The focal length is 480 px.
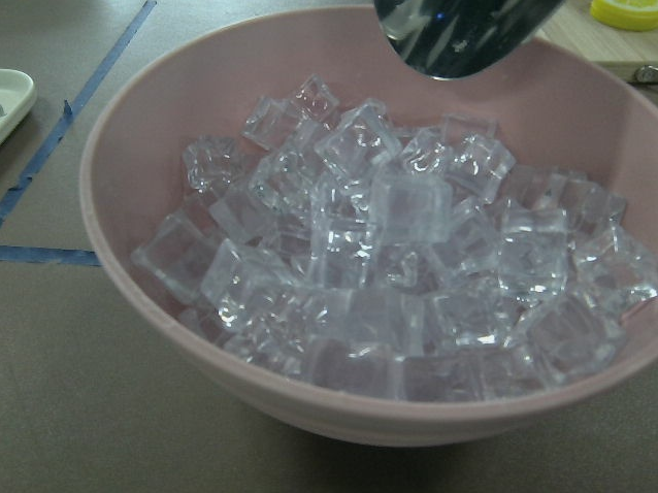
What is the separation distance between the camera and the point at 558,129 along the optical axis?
0.689 feet

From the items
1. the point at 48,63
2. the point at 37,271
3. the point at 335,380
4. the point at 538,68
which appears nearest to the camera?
the point at 335,380

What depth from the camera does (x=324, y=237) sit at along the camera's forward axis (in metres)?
0.168

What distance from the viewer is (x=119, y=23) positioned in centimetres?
43.1

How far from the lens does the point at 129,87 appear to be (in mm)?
179

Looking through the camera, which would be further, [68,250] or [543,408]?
[68,250]

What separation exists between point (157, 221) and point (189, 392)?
0.073 meters

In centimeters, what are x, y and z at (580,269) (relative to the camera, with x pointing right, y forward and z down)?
(8.3, 15.9, 0.8)

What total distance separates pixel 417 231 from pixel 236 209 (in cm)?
6.9

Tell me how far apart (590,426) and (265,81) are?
0.210 m

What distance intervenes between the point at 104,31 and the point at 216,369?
416 millimetres

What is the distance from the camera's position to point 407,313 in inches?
5.82

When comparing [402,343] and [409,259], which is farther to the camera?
[409,259]

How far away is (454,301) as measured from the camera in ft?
0.502

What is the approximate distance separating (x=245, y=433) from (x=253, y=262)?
3.16 inches

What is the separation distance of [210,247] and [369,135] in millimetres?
80

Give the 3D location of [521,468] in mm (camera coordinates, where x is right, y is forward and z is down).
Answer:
(74, 183, 85)

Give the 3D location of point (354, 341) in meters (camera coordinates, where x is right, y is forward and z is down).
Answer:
(0.007, 0.141, 0.028)

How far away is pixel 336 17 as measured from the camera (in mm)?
232

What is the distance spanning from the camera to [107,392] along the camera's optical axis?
0.654ft

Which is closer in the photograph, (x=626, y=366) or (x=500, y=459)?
(x=626, y=366)

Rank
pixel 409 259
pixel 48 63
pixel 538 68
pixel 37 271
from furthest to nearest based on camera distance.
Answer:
1. pixel 48 63
2. pixel 37 271
3. pixel 538 68
4. pixel 409 259

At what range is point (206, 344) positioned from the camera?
0.351ft
